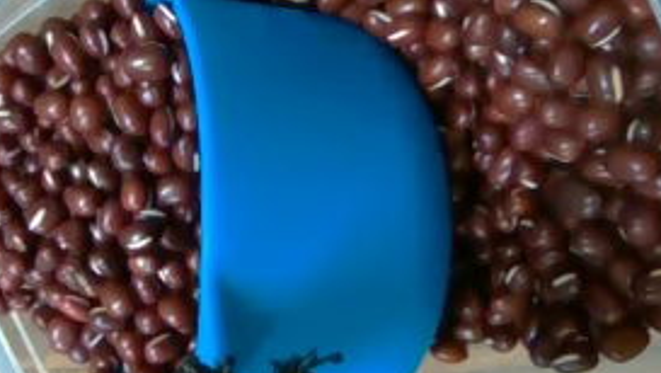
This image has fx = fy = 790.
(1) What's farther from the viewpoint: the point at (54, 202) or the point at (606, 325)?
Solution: It's the point at (54, 202).
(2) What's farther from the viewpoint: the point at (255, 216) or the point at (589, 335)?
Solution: It's the point at (589, 335).
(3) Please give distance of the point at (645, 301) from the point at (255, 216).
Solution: The distance is about 0.061 m.
